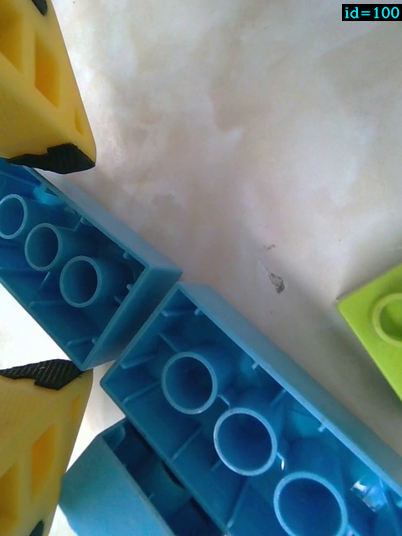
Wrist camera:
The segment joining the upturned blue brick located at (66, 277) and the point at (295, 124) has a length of 0.07 m.
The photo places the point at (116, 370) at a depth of 0.08 m.
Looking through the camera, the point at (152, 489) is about 0.07 m away.
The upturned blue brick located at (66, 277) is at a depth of 0.09 m.
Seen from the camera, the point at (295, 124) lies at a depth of 0.09 m.
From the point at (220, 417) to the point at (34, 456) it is 0.04 m.
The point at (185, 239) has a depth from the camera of 0.10 m.
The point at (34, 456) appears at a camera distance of 0.07 m.
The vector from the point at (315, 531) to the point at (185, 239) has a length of 0.07 m.
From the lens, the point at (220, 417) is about 0.07 m away.
